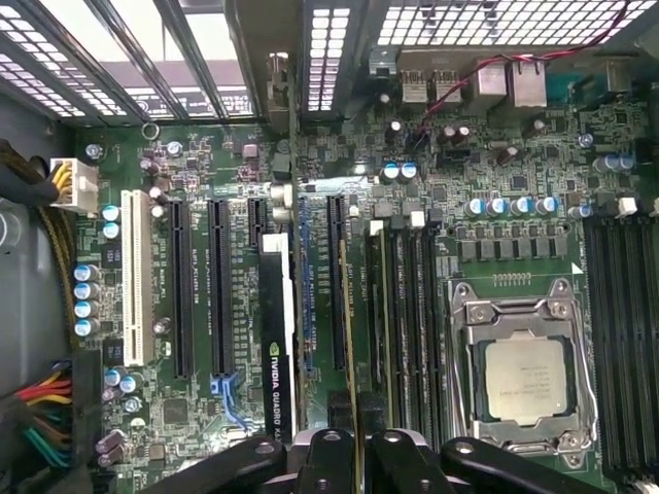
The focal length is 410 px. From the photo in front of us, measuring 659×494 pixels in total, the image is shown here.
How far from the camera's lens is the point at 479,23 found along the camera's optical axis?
174 millimetres

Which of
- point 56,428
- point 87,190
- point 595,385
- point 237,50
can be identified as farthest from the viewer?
point 595,385

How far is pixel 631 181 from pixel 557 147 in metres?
0.048

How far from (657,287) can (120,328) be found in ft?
0.955

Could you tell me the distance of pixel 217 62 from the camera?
0.531 ft

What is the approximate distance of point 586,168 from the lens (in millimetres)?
230

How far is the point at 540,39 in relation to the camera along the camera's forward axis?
0.189 m

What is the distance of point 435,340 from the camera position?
0.217 metres

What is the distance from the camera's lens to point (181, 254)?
0.689 ft

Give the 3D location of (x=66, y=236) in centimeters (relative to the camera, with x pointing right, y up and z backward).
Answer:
(-13.1, 0.8, -20.2)

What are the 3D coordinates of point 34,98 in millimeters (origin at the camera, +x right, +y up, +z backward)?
(-129, 68, -178)

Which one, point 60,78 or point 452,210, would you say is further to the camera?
point 452,210

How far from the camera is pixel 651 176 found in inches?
9.17

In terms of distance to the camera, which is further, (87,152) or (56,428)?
(87,152)

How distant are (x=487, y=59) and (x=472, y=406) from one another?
177mm

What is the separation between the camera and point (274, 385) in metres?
0.144

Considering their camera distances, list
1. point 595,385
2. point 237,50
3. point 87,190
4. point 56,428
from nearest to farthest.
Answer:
point 237,50
point 56,428
point 87,190
point 595,385

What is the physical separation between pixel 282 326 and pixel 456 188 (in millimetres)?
133

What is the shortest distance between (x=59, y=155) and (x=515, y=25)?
22.5cm

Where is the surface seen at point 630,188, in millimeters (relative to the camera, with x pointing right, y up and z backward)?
(174, 37, -232)

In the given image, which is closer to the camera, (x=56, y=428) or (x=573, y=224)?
(x=56, y=428)

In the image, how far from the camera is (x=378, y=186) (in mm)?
222
